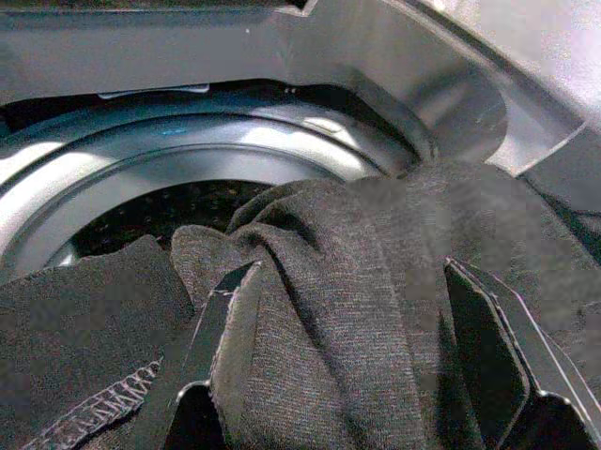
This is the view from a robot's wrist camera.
Input: What distance separates the spot at <21, 22> from the spot at <314, 431> in mm? Answer in JSON.
Output: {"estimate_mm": 324}
Input: Along the viewing direction, how far away is the spot at <428, 74> in mm? Answer in JSON.
Output: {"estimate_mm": 312}
Input: Quick check: how far is the spot at <428, 74> from the spot at <258, 224> in mm? Answer in JSON.
Output: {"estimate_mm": 240}
Input: Tell me the distance from the camera to the spot at <363, 108>. Answer in mm. Answer in JSON.
Output: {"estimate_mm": 412}
Input: What's the distance between the spot at <246, 274> and the spot at <318, 40> in mm? Answer in JSON.
Output: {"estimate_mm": 318}
Input: closer to camera: the spot at <314, 431> or the spot at <318, 40>? Answer in JSON.
Output: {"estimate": "spot at <314, 431>"}
Input: Can you tell if the spot at <258, 224> is more than 97 millimetres away from the camera? Answer in JSON.
Output: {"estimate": true}
Input: the spot at <21, 22> vs the spot at <246, 274>, which is further away
Answer in JSON.
Output: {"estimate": "spot at <21, 22>"}
